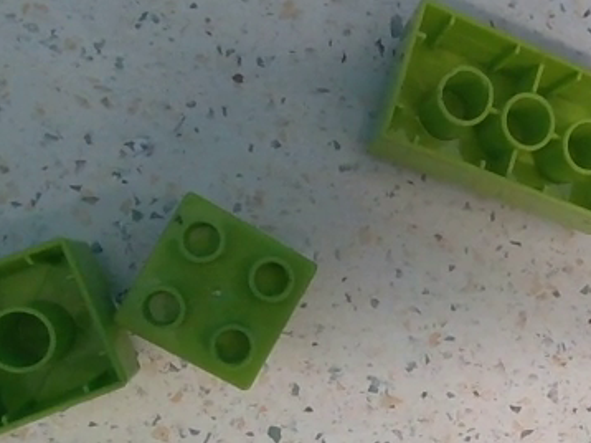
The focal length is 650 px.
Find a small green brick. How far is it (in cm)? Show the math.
Pixel: (215, 290)
Opposite edges: (150, 255), (281, 331)
Apparent size = √((281 − 150)² + (331 − 255)²) = 151 px
Physical size ≈ 3.1 cm
Distance = focal length × physical size ÷ apparent size = 650 × 3.1 ÷ 151 = 13.3 cm
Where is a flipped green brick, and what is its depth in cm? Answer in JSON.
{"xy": [12, 341], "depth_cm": 12.9}
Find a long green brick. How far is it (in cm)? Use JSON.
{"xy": [522, 116], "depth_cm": 15.1}
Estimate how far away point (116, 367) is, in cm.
12.8
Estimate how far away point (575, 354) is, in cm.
17.6
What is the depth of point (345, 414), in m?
0.162
